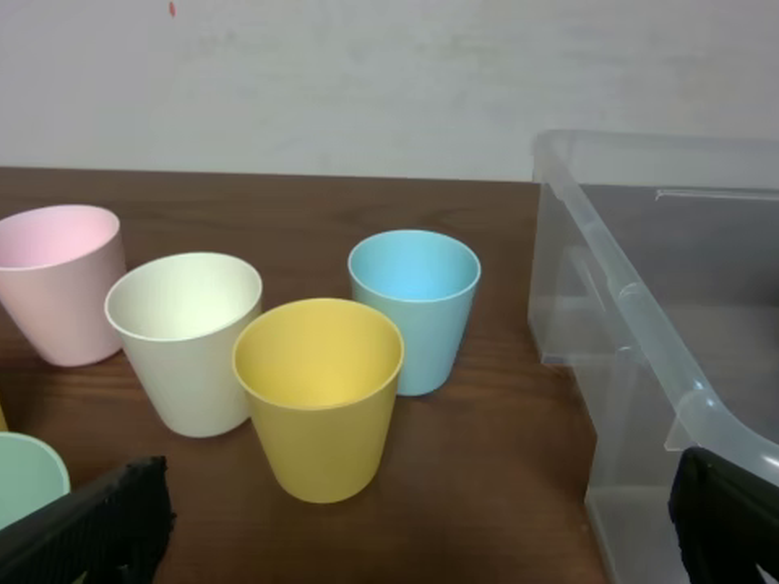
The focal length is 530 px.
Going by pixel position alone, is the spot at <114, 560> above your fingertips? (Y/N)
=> N
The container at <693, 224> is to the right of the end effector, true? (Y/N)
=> Y
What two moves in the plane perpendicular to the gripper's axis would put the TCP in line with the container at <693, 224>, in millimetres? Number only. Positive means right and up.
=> 202, -49
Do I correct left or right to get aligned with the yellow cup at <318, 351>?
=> left
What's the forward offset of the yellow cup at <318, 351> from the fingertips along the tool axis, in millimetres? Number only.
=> 166
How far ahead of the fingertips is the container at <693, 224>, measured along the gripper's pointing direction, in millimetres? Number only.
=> 288
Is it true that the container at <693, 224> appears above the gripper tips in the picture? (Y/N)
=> Y
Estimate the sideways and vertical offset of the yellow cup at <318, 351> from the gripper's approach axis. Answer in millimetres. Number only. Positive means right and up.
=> -48, -78
